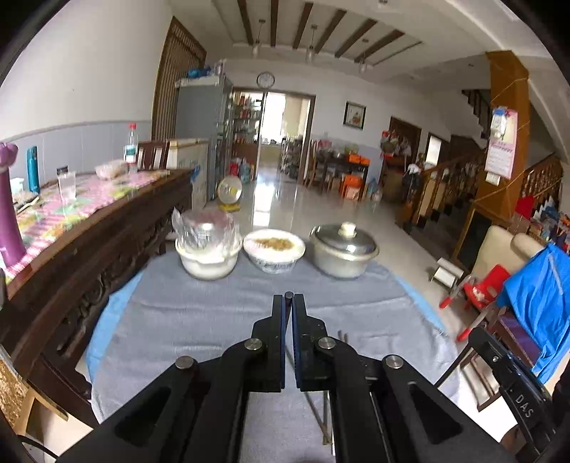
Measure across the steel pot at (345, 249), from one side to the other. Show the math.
True size ~ 16.1 cm
Opposite edges: (341, 224), (348, 277)
Size in the image = sqrt((348 - 341)**2 + (277 - 224)**2) = 53 px
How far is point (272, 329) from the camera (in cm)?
9.4
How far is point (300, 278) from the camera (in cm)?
61.3
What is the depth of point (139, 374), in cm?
27.3
